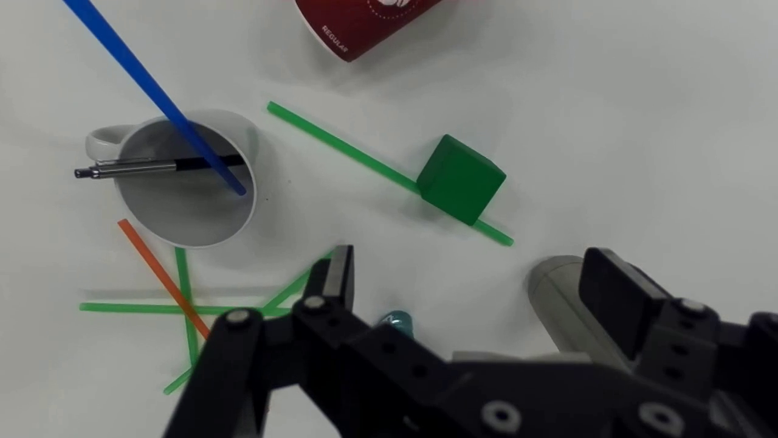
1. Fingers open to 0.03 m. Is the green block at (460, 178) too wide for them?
yes
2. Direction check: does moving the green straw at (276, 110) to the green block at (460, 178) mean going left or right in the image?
right
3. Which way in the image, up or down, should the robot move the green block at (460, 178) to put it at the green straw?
up
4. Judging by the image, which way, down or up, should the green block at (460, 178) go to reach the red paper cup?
up
